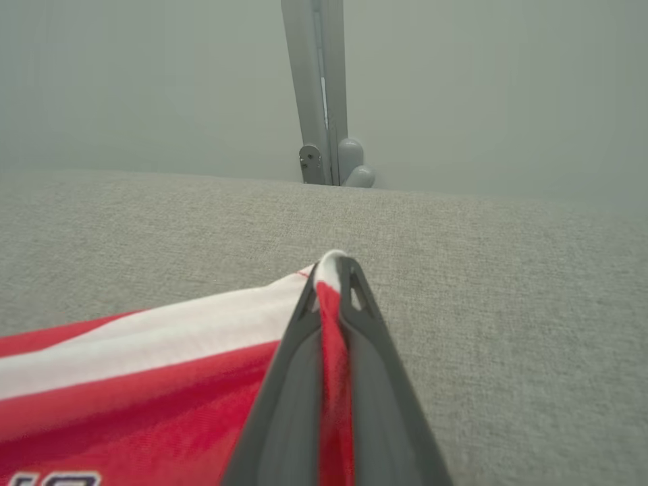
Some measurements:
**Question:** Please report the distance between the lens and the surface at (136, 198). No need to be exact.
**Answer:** About 0.22m.

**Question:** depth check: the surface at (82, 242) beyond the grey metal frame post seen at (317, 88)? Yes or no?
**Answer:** No

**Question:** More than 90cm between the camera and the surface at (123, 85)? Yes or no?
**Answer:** No

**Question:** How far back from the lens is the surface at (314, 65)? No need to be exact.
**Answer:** Somewhere near 0.40m.

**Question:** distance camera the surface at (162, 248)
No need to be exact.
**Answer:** Looks like 0.17m.

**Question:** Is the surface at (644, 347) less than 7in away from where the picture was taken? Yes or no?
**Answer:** Yes

